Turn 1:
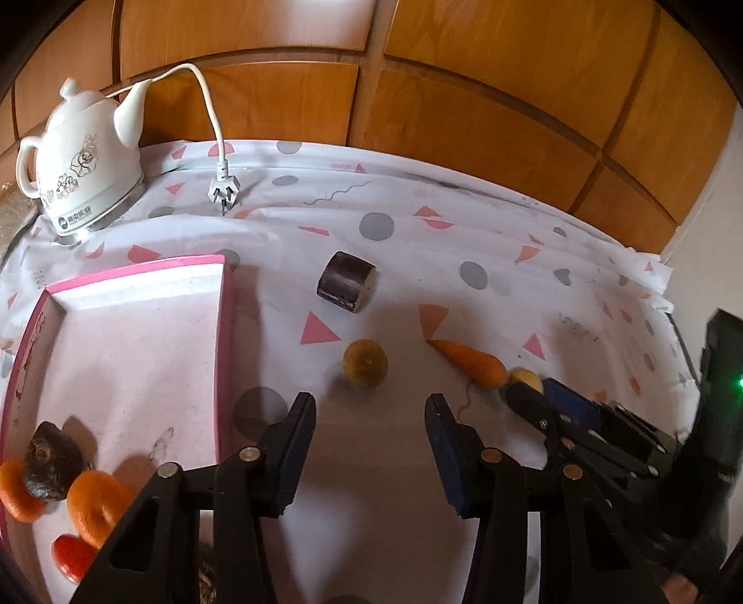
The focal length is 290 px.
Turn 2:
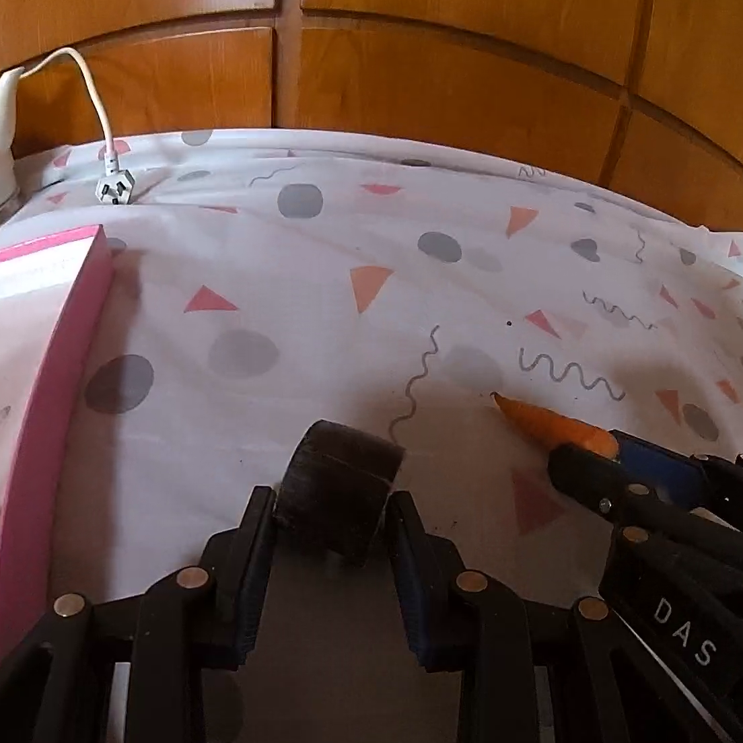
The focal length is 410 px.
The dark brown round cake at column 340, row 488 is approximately 2.7 cm in width.
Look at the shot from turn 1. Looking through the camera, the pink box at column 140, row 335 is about 14.4 cm away.
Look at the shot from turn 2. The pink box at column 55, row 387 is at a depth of 12.1 cm.
